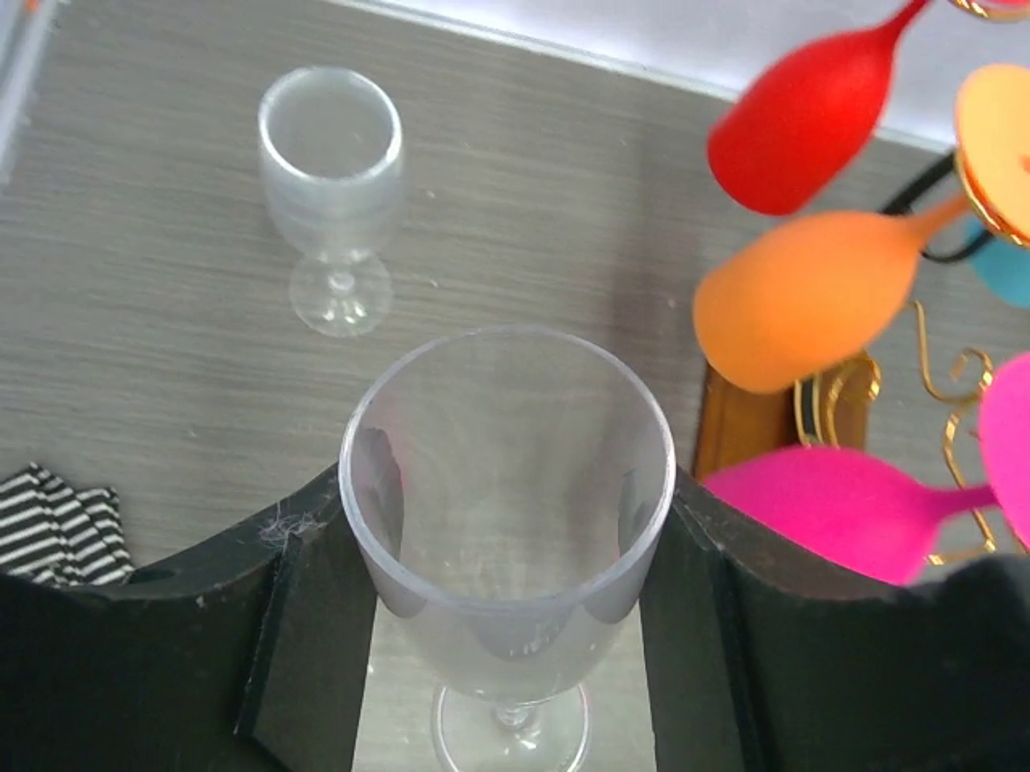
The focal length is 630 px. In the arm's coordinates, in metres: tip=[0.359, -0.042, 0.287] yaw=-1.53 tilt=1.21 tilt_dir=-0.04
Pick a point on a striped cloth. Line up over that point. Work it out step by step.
Striped cloth: at (61, 539)
Where the gripper would land: (495, 470)
Error right in the picture ≈ -0.194 m
Error up in the picture ≈ -0.003 m
Picture right, in the arm's axes = (cos(yaw), sin(yaw)) = (cos(-1.53), sin(-1.53)) = (0.041, -0.999)
Picture up, in the arm's axes = (-sin(yaw), cos(yaw)) = (0.999, 0.041)
Move = error right * picture right + error up * picture up = -0.194 * (0.041, -0.999) + (-0.003) * (0.999, 0.041) = (-0.011, 0.194) m
New position = tip + move = (0.359, -0.042) + (-0.011, 0.194) = (0.348, 0.152) m
Distance to move = sqrt((-0.011)^2 + 0.194^2) = 0.194 m
Already lined up (within 0.02 m)? 0.194 >= 0.02, so no
